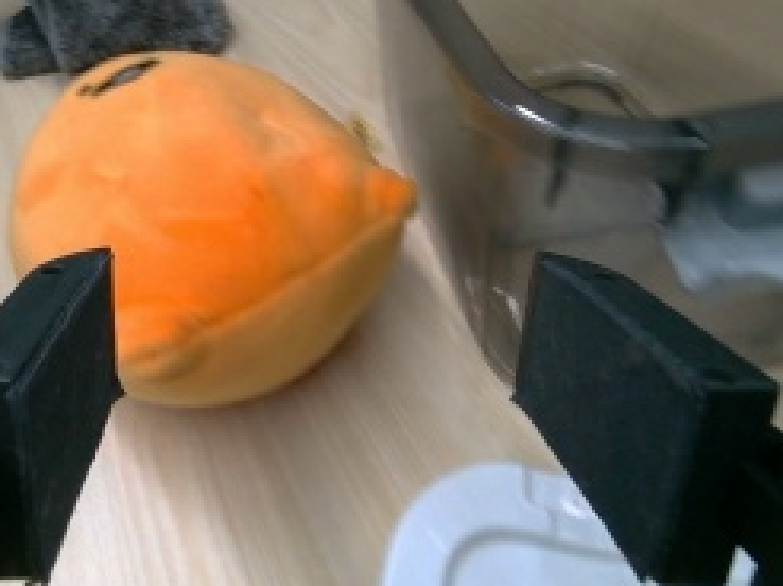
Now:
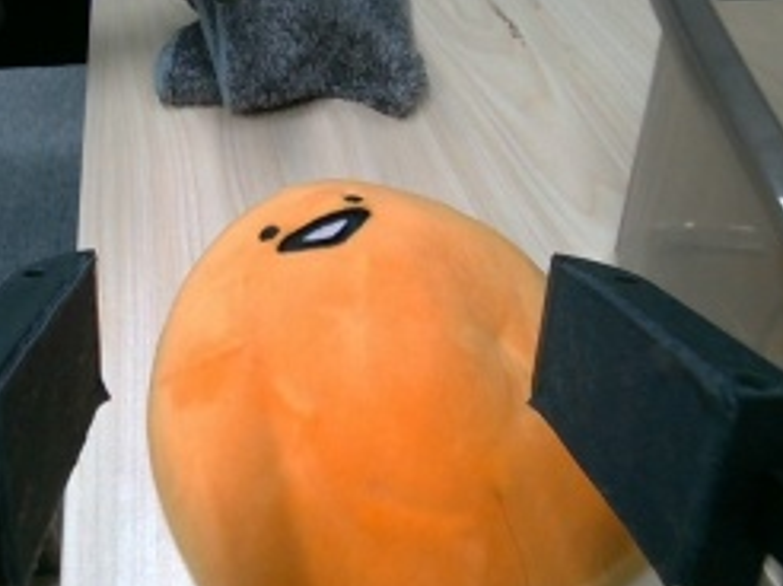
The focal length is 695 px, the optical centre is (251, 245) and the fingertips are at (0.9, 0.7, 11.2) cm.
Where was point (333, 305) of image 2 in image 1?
[132, 112]
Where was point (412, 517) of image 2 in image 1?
[201, 219]
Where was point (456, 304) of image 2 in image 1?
[223, 96]
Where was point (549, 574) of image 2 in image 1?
[305, 245]
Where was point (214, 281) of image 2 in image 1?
[49, 129]
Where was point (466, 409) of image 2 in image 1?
[232, 148]
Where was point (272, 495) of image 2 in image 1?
[100, 231]
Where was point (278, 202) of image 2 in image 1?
[91, 74]
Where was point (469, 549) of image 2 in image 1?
[242, 232]
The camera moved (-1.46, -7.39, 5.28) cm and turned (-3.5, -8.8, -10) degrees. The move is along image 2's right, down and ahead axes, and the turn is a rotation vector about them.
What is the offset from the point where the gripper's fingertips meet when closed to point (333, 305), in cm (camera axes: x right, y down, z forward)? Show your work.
In image 1: (132, 112)
Lens distortion: small
Without the rotation = (132, 112) rotated by (3.5, 8.8, 10) degrees = (267, 60)
Parallax in y = 60 - 305 = -245 px
Pixels from centre = 60 - 245 = -185 px
Depth = (focal length * move down - pixels from centre * move ahead) / parallax = (695 * (-7.39) - (-185) * 5.28) / (-245) = (-5136.05 - (-976.8)) / (-245) = -4159.25 / (-245) = 17.0 cm
Right of the camera = (x - centre x) * depth / focal length = (333 - 251) * 17.0 / 695 = 2.0 cm
Down from the camera = (y - centre y) * depth / focal length = (305 - 245) * 17.0 / 695 = 1.5 cm
Offset = (right, down, depth) - fingertips = (2.0, 1.5, 17.0) - (0.9, 0.7, 11.2) = (1.1, 0.8, 5.8) cm
Between the fingers? no
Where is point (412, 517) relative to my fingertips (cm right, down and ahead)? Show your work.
In image 1: (201, 219)
Lens distortion: small
Without the rotation = (201, 219) rotated by (3.5, 8.8, 10) degrees = (317, 177)
Parallax in y = 177 - 517 = -340 px
Pixels from centre = 177 - 245 = -68 px
Depth = (focal length * move down - pixels from centre * move ahead) / parallax = (695 * (-7.39) - (-68) * 5.28) / (-340) = (-5136.05 - (-359.04)) / (-340) = -4777.01 / (-340) = 14.1 cm
Right of the camera = (x - centre x) * depth / focal length = (412 - 251) * 14.1 / 695 = 3.3 cm
Down from the camera = (y - centre y) * depth / focal length = (517 - 245) * 14.1 / 695 = 5.5 cm
Offset = (right, down, depth) - fingertips = (3.3, 5.5, 14.1) - (0.9, 0.7, 11.2) = (2.4, 4.8, 2.9) cm
Between the fingers? no
